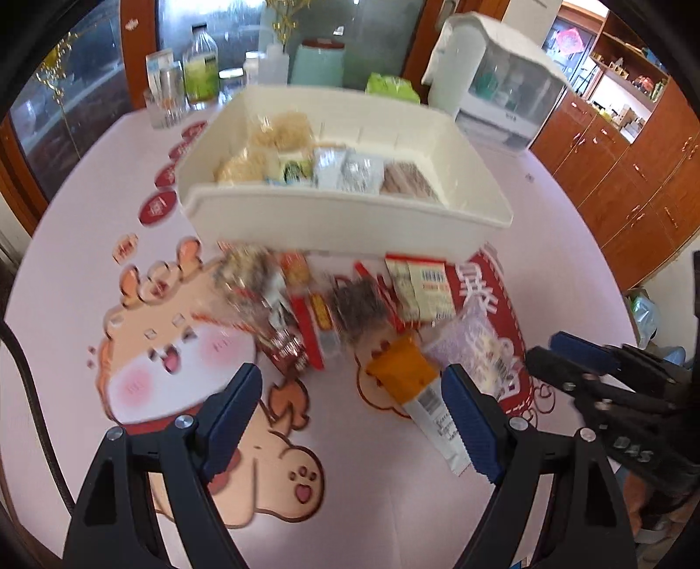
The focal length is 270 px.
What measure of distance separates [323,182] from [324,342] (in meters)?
0.147

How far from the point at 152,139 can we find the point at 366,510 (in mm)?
607

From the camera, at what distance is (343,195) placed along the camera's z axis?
18.8 centimetres

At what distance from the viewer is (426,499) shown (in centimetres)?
17.2

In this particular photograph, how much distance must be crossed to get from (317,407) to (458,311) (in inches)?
6.65

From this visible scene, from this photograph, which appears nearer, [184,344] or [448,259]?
[184,344]

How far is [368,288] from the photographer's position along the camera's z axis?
0.229 meters

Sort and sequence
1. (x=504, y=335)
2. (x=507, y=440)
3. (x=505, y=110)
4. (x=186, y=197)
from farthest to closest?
(x=505, y=110), (x=504, y=335), (x=186, y=197), (x=507, y=440)

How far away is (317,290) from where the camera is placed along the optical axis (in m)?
0.216

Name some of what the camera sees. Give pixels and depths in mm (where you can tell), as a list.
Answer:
- orange-and-white packet (411,385): 200 mm
- green tissue pack (392,87): 399 mm
- cream packet (422,289): 249 mm
- white dispenser box (502,87)
- white bin (350,219): 214 mm
- teal canister (317,63)

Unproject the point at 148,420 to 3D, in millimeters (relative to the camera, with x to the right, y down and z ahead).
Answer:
(-166, 103, 161)

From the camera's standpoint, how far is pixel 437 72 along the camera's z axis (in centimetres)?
42.2

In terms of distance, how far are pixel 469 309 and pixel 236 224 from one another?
8.59 inches

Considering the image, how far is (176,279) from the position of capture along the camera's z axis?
22.4cm

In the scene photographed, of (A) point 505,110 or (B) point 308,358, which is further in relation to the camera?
(A) point 505,110

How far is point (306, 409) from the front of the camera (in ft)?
0.642

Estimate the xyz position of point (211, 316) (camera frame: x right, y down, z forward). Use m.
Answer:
(-0.116, 0.017, 0.209)

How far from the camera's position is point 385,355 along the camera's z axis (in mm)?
213
